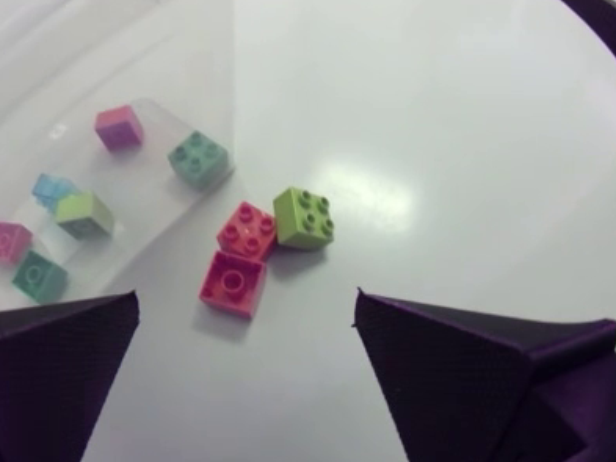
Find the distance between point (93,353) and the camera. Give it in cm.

Around 7.1 centimeters.

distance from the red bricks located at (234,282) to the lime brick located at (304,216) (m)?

About 0.058 meters, straight-line.

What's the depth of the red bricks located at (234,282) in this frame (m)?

Close to 0.211 meters.

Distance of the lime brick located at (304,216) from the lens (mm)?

That's 210 millimeters.

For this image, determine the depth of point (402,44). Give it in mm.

It's about 341 millimeters away.

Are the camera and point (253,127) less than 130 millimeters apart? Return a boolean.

False

